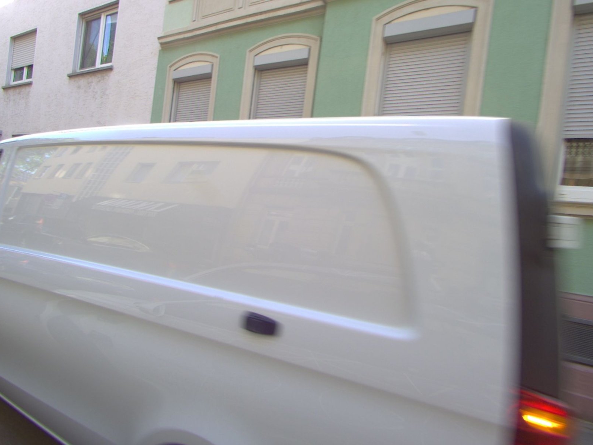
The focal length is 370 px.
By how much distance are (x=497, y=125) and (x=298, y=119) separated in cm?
61

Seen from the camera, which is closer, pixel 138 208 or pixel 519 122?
pixel 519 122

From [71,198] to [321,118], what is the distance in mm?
1318

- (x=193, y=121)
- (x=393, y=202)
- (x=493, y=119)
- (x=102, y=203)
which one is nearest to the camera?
(x=393, y=202)

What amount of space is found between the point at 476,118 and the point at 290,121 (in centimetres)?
58

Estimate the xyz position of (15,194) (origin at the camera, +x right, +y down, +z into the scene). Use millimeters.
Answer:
(-1607, -151, 2045)

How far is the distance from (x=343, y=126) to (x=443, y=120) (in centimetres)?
34

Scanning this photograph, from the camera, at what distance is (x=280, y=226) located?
119 cm

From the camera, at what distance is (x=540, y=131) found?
1074mm

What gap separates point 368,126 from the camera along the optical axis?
1.30 metres

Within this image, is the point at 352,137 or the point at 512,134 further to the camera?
the point at 512,134

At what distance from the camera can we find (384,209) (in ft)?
3.48

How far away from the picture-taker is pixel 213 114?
125 centimetres

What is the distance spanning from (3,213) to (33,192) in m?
0.32

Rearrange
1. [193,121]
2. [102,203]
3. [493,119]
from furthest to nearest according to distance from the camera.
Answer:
[102,203], [193,121], [493,119]

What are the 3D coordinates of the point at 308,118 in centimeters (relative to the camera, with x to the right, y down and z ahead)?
(4, -33, 122)

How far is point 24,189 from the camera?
6.51 ft

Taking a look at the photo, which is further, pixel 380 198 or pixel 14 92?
pixel 14 92

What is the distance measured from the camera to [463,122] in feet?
3.68

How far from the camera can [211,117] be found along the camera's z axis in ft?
4.01

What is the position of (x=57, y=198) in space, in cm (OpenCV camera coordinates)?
(-120, -11, 181)

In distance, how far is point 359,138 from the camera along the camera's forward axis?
115 cm

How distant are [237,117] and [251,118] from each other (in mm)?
46
